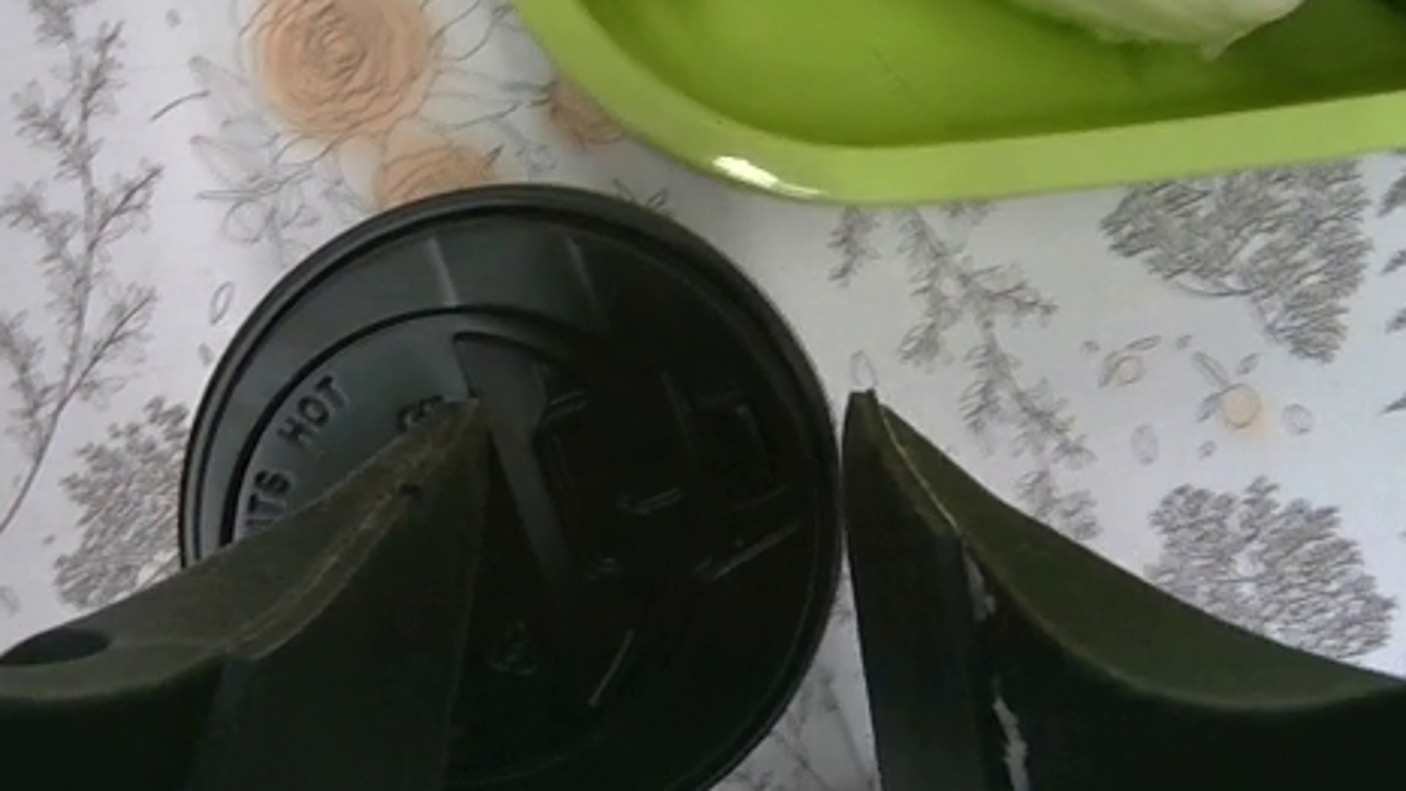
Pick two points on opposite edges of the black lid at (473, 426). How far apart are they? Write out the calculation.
True size ≈ 8.7 cm
Opposite edges: (317, 251), (755, 742)
Apparent size = sqrt((755 - 317)^2 + (742 - 251)^2) = 658 px
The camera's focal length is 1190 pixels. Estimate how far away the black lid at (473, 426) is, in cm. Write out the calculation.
Distance = focal length * true size / apparent size = 1190 * 8.7 / 658 = 15.7 cm
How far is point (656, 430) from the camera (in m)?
0.153
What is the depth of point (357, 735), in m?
0.088
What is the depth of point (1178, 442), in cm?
25.8
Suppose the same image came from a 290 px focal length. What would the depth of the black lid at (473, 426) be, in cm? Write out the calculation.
Distance = focal length * true size / apparent size = 290 * 8.7 / 658 = 3.8 cm
